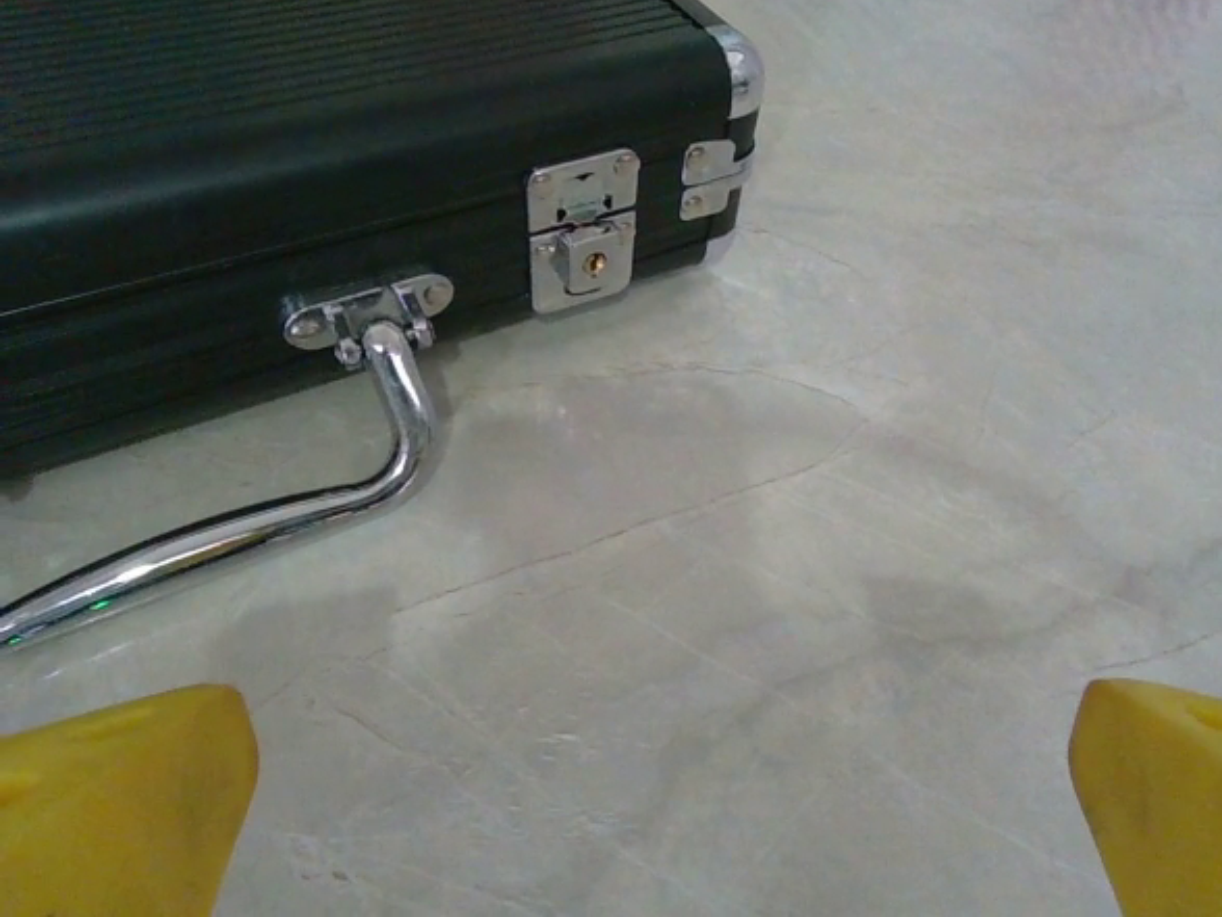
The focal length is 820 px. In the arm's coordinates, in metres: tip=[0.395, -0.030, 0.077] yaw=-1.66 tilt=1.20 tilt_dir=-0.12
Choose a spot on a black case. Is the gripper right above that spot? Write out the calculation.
Black case: at (314, 107)
Spot straight below the gripper: (626, 872)
Offset right in the image: about -0.070 m
Offset up in the image: about 0.121 m
Image right, in the arm's axes = (cos(yaw), sin(yaw)) = (cos(-1.66), sin(-1.66)) = (-0.089, -0.996)
Image up, in the arm's axes = (-sin(yaw), cos(yaw)) = (0.996, -0.089)
Move = offset right * image right + offset up * image up = -0.070 * (-0.089, -0.996) + 0.121 * (0.996, -0.089) = (0.127, 0.059) m
Target = tip + move = (0.395, -0.030) + (0.127, 0.059) = (0.522, 0.029) m
Distance to move = sqrt(0.127^2 + 0.059^2) = 0.140 m
Lined up (within 0.02 m)? 0.140 >= 0.02, so no
